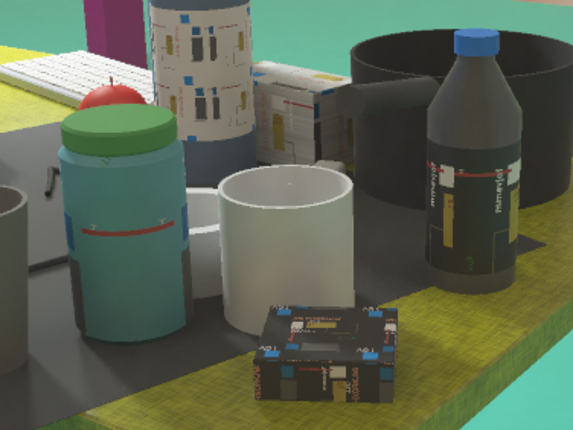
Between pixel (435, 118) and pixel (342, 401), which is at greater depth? pixel (435, 118)
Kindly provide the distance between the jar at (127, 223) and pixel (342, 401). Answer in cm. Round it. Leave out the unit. 17
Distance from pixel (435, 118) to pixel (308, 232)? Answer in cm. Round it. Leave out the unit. 13
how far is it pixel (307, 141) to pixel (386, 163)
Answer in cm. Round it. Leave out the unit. 10
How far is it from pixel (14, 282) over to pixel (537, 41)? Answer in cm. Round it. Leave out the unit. 57
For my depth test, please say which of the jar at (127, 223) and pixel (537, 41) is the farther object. pixel (537, 41)
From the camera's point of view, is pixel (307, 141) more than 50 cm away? yes
